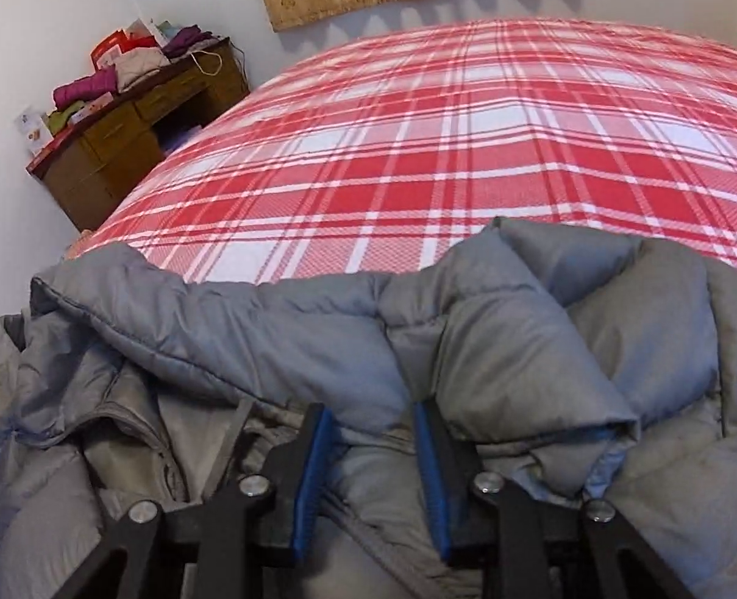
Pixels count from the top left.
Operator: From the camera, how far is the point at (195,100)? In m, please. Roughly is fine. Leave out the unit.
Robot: 1.56
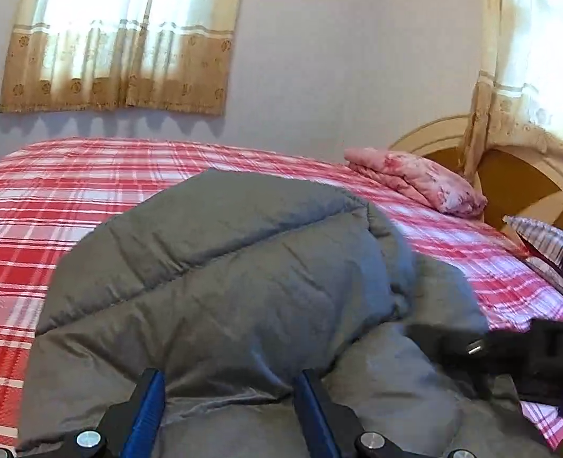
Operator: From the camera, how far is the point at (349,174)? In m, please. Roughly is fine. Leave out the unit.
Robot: 1.25
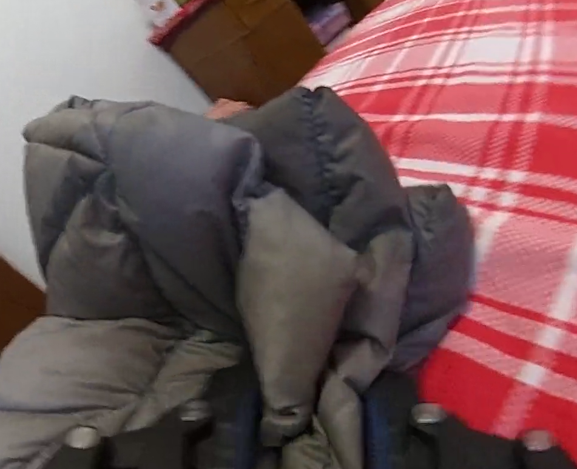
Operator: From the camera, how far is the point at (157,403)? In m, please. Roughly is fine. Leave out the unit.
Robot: 0.11
